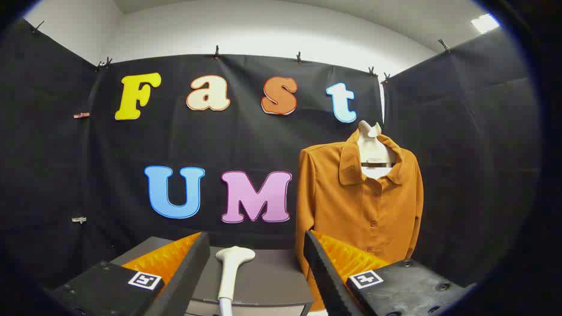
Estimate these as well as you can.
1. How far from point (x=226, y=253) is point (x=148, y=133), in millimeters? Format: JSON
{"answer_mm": 772}
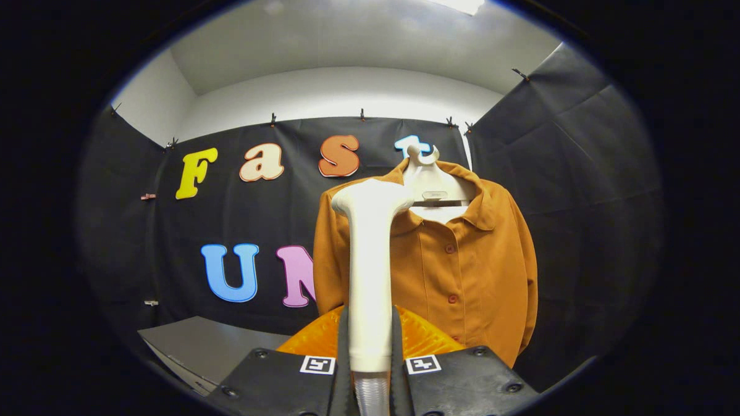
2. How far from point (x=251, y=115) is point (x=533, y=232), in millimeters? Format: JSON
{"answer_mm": 1619}
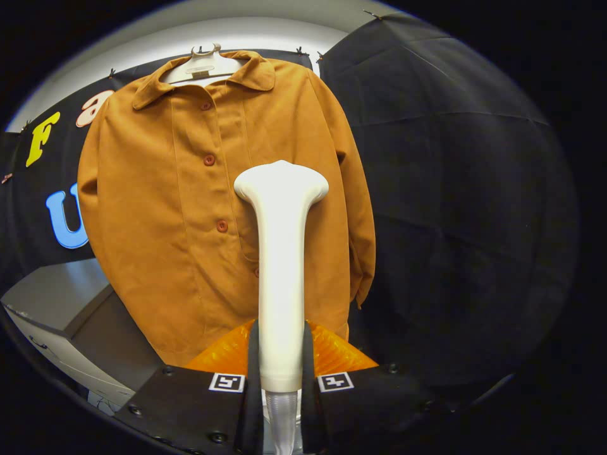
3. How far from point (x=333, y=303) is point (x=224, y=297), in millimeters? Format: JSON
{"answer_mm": 169}
